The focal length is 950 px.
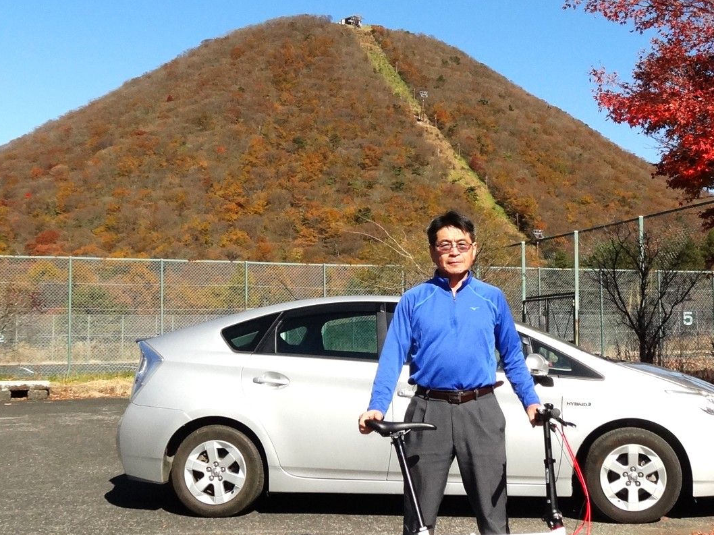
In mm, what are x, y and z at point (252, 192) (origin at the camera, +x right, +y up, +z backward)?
(-5995, 4372, -56047)

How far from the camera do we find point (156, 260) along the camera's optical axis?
66.3 feet

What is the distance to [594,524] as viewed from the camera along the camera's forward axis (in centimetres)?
621

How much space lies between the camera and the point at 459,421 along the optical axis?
383 cm

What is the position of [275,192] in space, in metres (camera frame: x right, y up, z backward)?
(-4.65, 4.36, -55.73)

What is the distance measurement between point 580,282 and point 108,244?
97.8ft

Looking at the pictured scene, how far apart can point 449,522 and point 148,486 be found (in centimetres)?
281

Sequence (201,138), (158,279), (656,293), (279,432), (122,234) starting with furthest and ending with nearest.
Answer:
(201,138) → (122,234) → (158,279) → (656,293) → (279,432)

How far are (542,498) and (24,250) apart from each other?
4477 cm

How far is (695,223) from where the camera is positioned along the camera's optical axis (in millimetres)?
42403

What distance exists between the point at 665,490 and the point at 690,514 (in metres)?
0.52

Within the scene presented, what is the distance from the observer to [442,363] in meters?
3.84

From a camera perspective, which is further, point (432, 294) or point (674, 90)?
point (674, 90)

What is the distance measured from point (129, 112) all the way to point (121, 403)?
55.5 meters

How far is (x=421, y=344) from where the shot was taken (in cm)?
390

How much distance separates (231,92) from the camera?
239 feet

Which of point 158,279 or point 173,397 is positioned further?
point 158,279

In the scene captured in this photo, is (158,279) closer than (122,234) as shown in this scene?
Yes

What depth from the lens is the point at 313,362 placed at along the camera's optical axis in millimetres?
6572

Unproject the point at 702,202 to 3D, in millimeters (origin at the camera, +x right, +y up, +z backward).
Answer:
(4462, 846, -11934)

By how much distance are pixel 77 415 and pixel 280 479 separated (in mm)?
8032

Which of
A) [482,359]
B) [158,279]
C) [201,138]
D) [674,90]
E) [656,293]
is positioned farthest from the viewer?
[201,138]

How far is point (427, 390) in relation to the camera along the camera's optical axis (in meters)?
3.91
